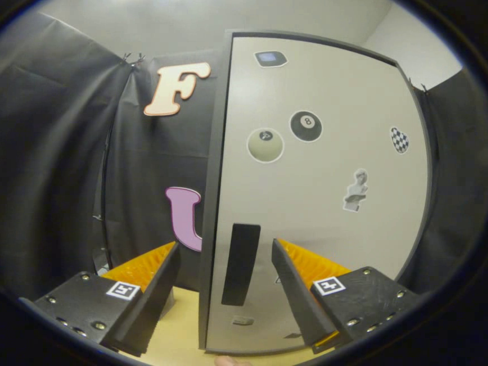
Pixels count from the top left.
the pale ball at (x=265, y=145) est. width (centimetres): 4.3
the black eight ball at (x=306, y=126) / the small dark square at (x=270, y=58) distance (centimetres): 13.7
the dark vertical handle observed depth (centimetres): 20.3
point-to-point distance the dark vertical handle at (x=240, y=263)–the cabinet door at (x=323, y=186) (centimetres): 15.0
